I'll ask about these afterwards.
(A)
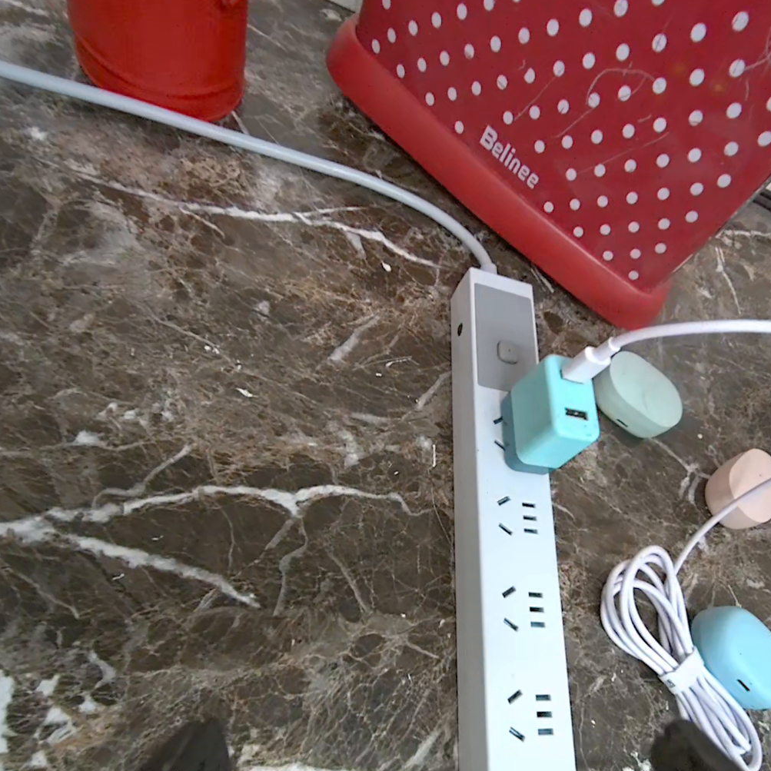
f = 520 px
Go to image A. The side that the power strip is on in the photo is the right.
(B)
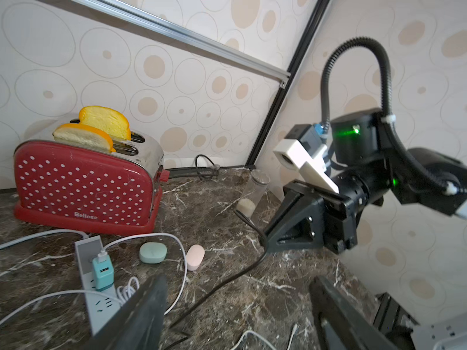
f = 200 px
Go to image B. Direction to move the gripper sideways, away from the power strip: right.
